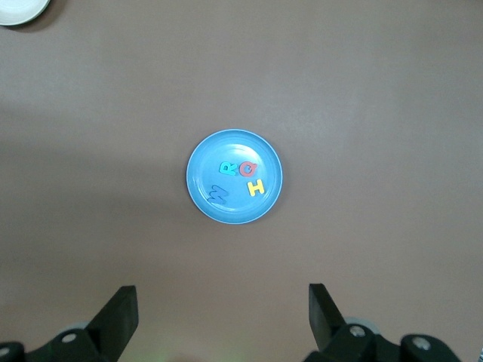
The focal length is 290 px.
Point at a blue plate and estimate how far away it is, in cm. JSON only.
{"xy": [234, 173], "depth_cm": 61.6}
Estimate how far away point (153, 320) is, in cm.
67.2
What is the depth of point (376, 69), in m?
0.59
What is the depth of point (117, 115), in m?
0.61
